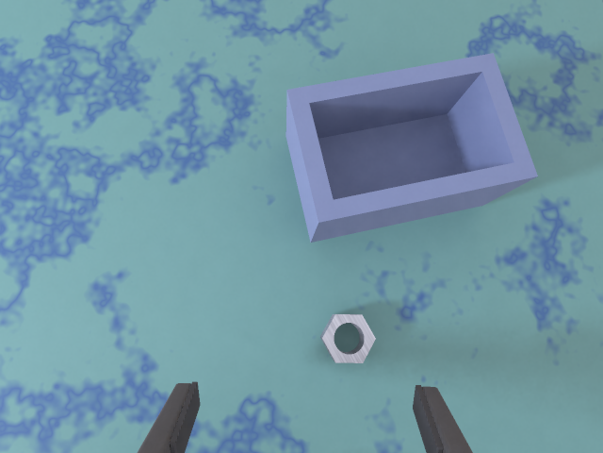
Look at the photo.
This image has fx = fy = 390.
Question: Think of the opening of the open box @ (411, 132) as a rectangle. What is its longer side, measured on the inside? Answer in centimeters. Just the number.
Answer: 7

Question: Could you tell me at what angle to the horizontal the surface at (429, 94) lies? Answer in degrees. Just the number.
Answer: 90

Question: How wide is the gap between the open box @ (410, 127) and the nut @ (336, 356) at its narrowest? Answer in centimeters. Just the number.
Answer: 3

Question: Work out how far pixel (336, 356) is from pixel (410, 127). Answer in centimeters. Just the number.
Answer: 11

